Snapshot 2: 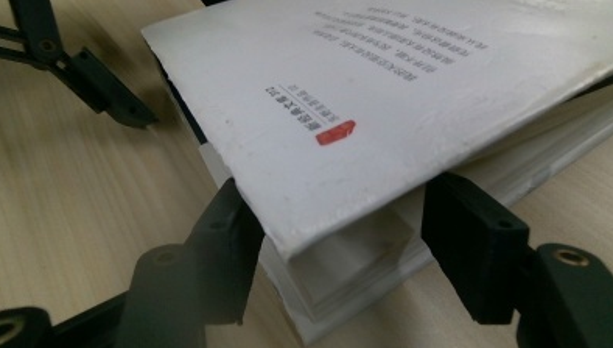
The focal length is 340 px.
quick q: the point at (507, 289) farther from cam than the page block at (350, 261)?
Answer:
nope
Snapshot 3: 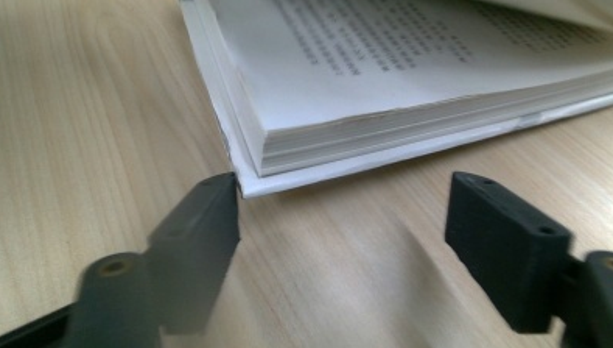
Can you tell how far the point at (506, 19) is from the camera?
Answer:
It's roughly 16.5 cm from the lens.
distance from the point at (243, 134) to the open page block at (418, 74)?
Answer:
roughly 7.2 cm
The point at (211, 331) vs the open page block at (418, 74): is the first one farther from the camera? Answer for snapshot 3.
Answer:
nope
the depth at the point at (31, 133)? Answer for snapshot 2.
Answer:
The camera is 17.1 cm from the point at (31, 133).
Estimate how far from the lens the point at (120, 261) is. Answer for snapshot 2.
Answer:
It's roughly 13.3 cm from the lens.
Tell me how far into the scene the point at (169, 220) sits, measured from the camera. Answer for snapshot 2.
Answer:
Maybe 14.2 cm.
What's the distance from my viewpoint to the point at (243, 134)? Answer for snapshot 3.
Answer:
Close to 12.0 cm.
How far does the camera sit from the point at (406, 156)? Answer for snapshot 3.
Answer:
I'd estimate 13.0 cm.
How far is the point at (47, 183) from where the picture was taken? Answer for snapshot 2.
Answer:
I'd say 15.4 cm.
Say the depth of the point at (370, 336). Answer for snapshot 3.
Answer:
Maybe 10.1 cm.
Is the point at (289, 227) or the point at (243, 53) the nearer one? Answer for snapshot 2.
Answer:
That's the point at (289, 227).
